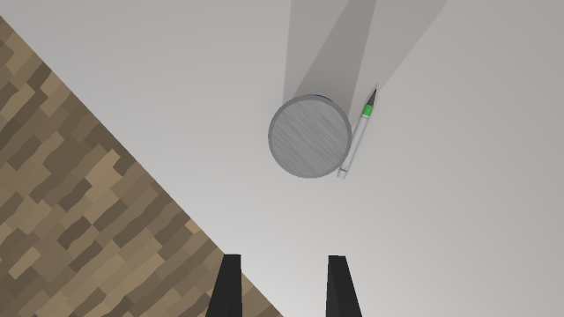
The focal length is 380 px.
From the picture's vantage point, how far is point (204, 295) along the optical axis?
4.513 ft

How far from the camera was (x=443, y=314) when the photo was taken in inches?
18.12

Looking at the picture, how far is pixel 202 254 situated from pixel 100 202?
41.1 cm

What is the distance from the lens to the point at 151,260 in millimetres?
1373

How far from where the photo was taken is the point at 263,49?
0.429 m

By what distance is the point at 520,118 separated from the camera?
16.26 inches

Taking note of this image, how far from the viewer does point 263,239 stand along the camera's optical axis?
468mm

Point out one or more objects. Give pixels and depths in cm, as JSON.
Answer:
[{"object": "pen", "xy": [357, 136], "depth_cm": 42.5}, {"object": "can", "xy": [309, 136], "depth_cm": 33.0}]

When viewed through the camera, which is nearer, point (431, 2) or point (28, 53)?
point (431, 2)

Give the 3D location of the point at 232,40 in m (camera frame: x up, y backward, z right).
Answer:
(0.134, -0.431, -0.057)

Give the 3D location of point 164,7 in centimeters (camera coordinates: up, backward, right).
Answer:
(17.2, -43.2, -13.4)

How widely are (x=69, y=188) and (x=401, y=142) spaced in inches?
51.10

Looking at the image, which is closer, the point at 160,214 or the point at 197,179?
the point at 197,179

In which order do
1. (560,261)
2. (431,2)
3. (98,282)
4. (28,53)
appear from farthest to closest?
1. (98,282)
2. (28,53)
3. (560,261)
4. (431,2)

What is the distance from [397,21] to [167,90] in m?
0.271

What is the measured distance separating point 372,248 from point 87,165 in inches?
46.76

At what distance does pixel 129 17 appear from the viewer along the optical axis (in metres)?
0.438

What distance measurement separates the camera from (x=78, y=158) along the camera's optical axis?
133.5cm
